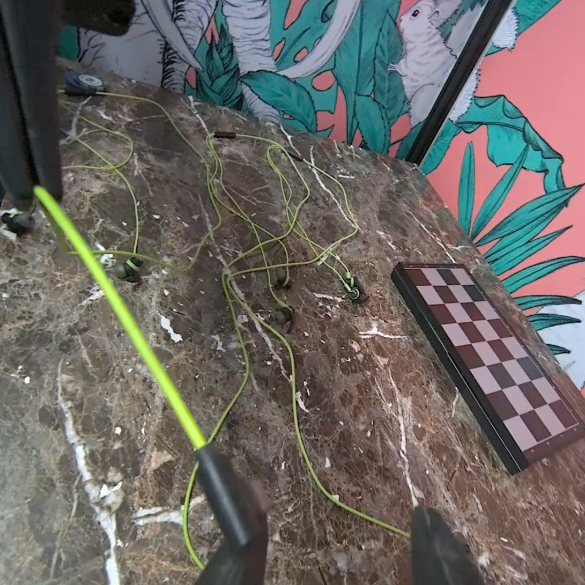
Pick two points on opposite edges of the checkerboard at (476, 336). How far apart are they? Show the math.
Real span ≈ 27.2 cm
Endpoints: (431, 264), (550, 453)
Apparent span = sqrt((550 - 431)^2 + (453 - 264)^2) = 223 px
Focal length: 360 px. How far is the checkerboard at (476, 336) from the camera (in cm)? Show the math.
Depth = focal length * real span / apparent span = 360 * 27.2 / 223 = 43.9 cm
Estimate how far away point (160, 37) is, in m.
0.584
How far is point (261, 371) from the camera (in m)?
0.341
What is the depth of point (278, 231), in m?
0.482
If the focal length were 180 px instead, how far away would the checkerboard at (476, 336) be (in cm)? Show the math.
Depth = focal length * real span / apparent span = 180 * 27.2 / 223 = 22.0 cm
